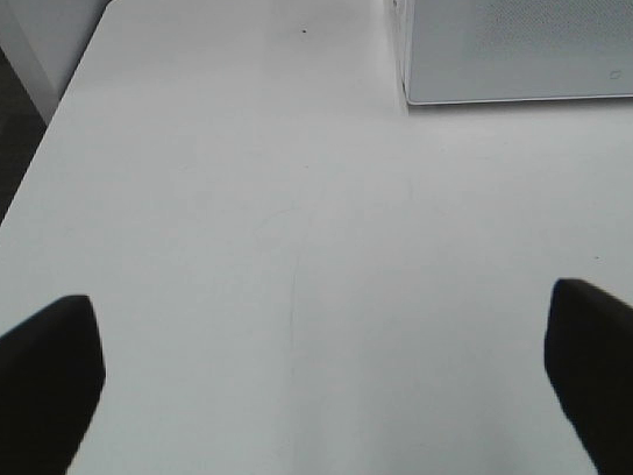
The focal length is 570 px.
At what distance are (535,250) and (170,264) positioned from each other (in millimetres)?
277

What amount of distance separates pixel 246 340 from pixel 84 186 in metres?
0.221

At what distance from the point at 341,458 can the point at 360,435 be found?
17 millimetres

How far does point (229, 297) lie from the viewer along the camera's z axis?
42.6 centimetres

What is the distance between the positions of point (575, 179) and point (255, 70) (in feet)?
1.092

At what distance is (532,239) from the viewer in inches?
17.17

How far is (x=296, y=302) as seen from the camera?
1.372 ft

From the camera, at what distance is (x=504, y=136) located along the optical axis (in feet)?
1.666

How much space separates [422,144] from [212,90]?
226 mm

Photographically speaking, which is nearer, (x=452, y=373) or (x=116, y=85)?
(x=452, y=373)

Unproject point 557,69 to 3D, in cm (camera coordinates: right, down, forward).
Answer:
(20.7, -14.4, 48.6)

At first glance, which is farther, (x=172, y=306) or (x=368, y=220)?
(x=368, y=220)

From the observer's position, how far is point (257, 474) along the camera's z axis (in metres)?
0.347

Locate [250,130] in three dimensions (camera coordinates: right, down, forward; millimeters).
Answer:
(-62, -101, 541)

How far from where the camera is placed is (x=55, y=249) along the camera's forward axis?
0.466 m

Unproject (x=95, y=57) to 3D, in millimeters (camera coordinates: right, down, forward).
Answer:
(-245, -200, 637)

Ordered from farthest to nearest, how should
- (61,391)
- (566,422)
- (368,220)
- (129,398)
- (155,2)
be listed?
1. (155,2)
2. (368,220)
3. (129,398)
4. (566,422)
5. (61,391)

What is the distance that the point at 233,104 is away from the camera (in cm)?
56.8

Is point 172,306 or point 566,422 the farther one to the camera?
point 172,306

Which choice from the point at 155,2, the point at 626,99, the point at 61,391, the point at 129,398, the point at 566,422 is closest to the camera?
the point at 61,391

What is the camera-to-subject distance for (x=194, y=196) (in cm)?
49.3

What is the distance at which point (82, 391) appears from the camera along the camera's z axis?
0.115 m

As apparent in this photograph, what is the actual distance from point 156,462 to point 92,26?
0.540m
